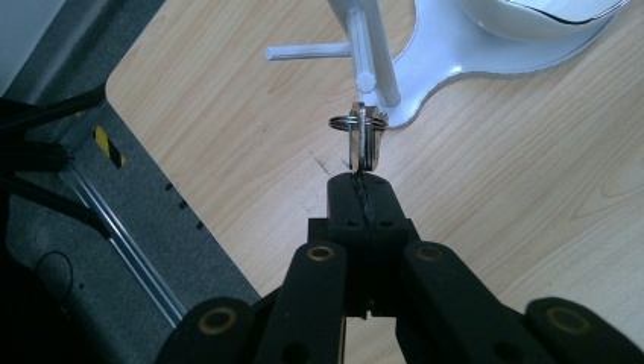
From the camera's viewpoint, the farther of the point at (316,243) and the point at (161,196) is the point at (161,196).
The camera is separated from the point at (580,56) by 10.9 inches.
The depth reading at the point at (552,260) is 11.1 inches.
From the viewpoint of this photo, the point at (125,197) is 45.0 inches away.
